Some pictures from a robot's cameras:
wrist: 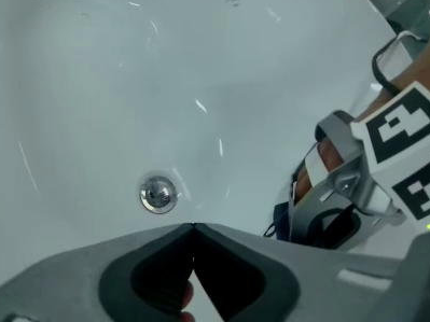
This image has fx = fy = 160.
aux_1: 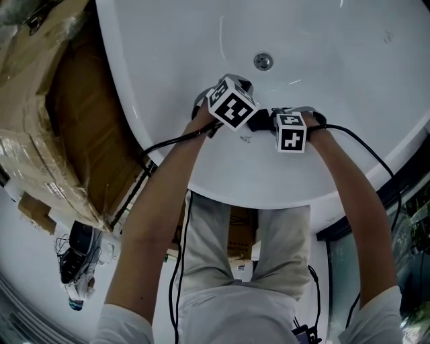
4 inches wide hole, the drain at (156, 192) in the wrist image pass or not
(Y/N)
Y
